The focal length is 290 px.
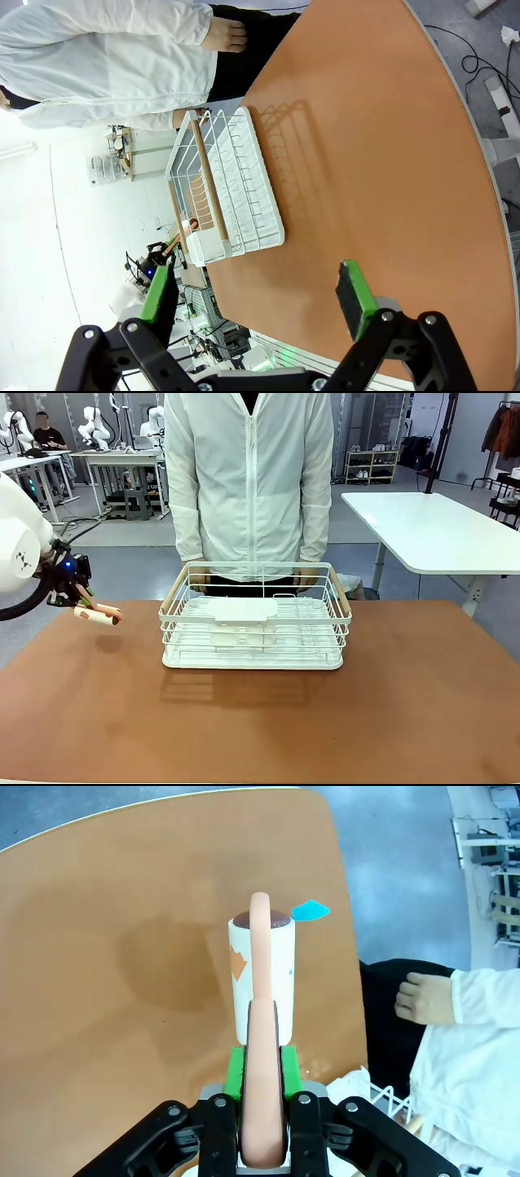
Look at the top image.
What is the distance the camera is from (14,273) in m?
3.33

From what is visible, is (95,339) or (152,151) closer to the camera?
(95,339)

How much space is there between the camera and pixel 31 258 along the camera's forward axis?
3.58 meters

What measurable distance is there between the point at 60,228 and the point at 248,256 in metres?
4.50

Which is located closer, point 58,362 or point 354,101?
point 354,101

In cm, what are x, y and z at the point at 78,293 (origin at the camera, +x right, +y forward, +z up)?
(-285.2, 384.0, -143.0)

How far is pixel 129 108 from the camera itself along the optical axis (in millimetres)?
729

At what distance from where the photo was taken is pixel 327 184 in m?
0.47

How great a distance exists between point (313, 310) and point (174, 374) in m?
0.54

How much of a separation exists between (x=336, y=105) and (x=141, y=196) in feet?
16.17

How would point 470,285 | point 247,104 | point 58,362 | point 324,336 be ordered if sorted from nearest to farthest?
point 470,285
point 324,336
point 247,104
point 58,362

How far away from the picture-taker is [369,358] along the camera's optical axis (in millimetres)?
76

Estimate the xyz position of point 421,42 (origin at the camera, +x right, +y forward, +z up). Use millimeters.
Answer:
(180, 261, 177)

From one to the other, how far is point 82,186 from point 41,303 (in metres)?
2.07

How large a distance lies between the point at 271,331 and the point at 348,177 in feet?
1.81

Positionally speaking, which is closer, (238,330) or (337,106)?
(337,106)

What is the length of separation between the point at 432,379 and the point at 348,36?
410 mm

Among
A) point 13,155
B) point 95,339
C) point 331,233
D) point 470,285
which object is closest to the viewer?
point 95,339

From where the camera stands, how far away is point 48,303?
3523 millimetres

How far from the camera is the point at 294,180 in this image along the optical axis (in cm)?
55.3

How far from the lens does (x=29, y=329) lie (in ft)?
10.50

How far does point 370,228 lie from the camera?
394 mm

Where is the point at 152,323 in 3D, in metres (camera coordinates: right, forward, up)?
(-0.041, 0.099, -0.046)
